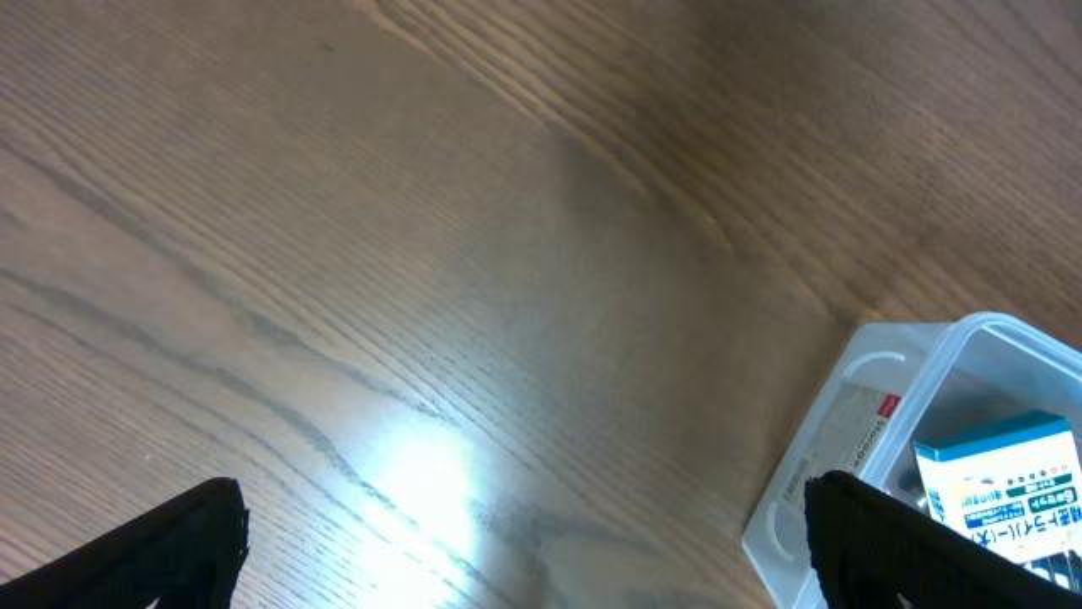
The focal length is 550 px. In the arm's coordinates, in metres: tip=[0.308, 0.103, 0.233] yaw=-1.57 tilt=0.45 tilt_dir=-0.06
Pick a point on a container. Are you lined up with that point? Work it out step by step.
Container: at (974, 371)
Where the gripper would land: (531, 358)
Error right in the image ≈ 0.273 m
Error up in the image ≈ -0.007 m
Image right, in the arm's axes = (cos(yaw), sin(yaw)) = (cos(-1.57), sin(-1.57)) = (0.001, -1.000)
Image up, in the arm's axes = (-sin(yaw), cos(yaw)) = (1.000, 0.001)
Move = error right * image right + error up * image up = 0.273 * (0.001, -1.000) + (-0.007) * (1.000, 0.001) = (-0.007, -0.273) m
Target = tip + move = (0.308, 0.103) + (-0.007, -0.273) = (0.301, -0.170) m
Distance to move = sqrt((-0.007)^2 + (-0.273)^2) = 0.273 m
Lined up (within 0.02 m)? 0.273 >= 0.02, so no
